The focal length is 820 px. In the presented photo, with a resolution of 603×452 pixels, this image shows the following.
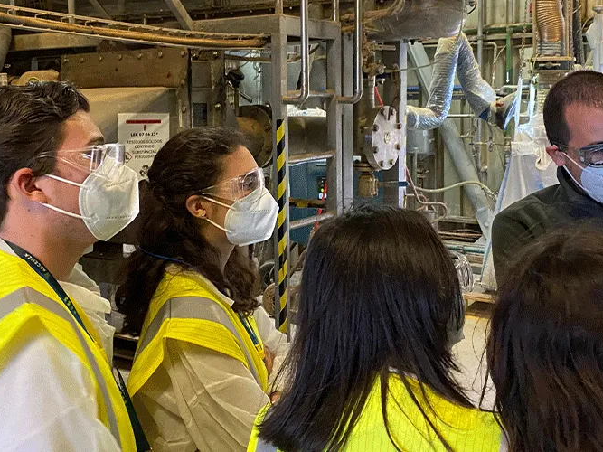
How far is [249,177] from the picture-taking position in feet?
6.63

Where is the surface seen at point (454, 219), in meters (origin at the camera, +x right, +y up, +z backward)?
(1.65, 0.07, -8.87)

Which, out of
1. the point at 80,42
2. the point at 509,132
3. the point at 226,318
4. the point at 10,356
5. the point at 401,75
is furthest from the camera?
the point at 509,132

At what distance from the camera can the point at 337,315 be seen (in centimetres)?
113

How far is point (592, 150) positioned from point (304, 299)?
1.01m

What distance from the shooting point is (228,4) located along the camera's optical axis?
14.1 ft

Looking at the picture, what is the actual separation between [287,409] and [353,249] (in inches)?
9.5

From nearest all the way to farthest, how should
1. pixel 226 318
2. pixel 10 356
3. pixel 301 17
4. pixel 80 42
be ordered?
1. pixel 10 356
2. pixel 226 318
3. pixel 301 17
4. pixel 80 42

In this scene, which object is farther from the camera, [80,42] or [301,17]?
[80,42]

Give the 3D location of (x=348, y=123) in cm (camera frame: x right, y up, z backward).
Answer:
(26, 56, -451)

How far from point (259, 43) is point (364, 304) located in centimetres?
294

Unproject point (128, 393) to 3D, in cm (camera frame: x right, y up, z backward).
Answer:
(-34, -33, -161)

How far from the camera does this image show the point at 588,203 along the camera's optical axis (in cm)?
197

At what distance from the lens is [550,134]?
2008 mm

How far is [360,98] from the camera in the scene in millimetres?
4529

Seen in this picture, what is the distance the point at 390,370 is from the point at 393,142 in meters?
3.88

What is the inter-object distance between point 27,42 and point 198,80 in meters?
1.01

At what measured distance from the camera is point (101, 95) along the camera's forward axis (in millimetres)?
3789

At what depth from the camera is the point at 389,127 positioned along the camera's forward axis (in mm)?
4815

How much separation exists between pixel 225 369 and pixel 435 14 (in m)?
3.45

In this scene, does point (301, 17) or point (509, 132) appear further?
point (509, 132)

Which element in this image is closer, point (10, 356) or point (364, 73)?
point (10, 356)

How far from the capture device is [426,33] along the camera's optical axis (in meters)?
4.76
